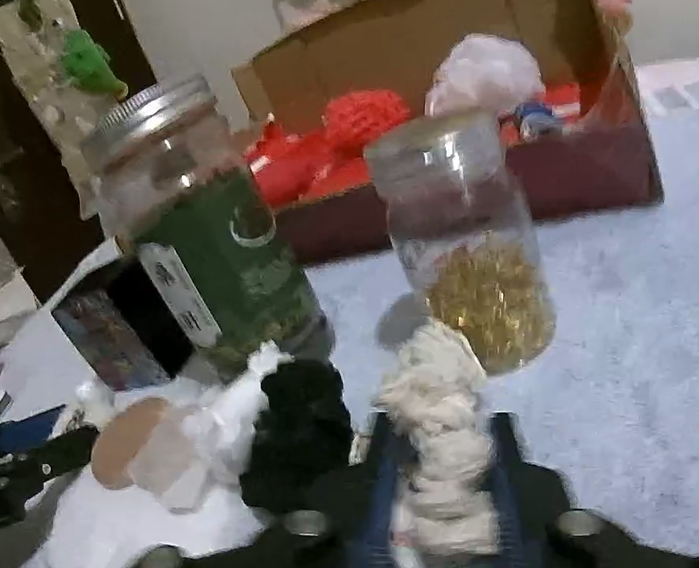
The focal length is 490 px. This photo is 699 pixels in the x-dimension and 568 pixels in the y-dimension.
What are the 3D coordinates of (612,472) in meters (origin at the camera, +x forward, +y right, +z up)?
(0.101, 0.063, -0.046)

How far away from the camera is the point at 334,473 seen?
9.6cm

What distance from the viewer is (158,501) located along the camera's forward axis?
0.17 meters

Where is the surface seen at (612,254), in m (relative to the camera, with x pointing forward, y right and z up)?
(0.170, 0.101, 0.012)

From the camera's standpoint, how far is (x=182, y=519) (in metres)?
0.16

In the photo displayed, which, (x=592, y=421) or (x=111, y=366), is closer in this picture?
(x=592, y=421)

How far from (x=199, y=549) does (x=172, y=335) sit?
13.8cm

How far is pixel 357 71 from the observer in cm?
46.3

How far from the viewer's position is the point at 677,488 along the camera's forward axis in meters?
0.09

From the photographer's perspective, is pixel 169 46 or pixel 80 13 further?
pixel 169 46

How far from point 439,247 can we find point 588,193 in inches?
3.98

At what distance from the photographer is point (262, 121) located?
1.668 ft

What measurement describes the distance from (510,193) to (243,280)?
0.320ft

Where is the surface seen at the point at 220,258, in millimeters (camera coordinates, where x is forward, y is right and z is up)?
(171, -46, 9)

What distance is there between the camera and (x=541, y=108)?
0.30 m

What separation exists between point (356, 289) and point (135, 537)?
150mm

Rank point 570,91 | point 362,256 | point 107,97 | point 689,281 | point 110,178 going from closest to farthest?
1. point 689,281
2. point 110,178
3. point 362,256
4. point 570,91
5. point 107,97

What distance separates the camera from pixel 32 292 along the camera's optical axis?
1.08m

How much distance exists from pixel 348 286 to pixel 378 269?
17mm

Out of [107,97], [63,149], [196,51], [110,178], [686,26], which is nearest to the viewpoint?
[110,178]

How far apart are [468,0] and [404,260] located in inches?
13.78

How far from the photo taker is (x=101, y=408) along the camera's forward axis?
0.25 metres

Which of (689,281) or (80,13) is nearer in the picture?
(689,281)
